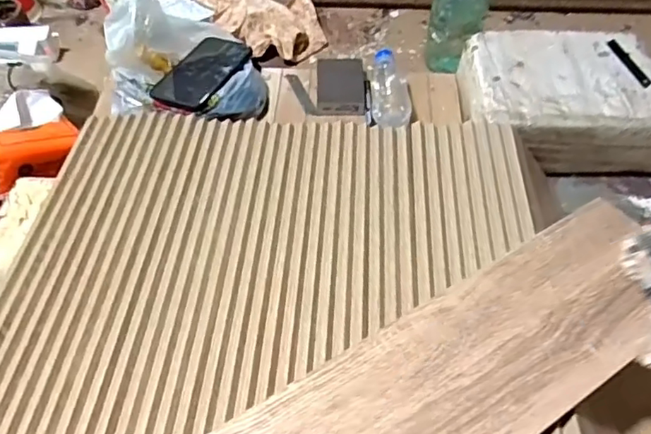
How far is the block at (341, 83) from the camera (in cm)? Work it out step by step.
Edge pixels: (341, 58), (341, 115)
True span ≈ 8.3 cm
Apparent span = 115 - 58 = 57 px
Focal length ≈ 560 px
Depth = focal length · true span / apparent span = 560 · 8.3 / 57 = 81.5 cm
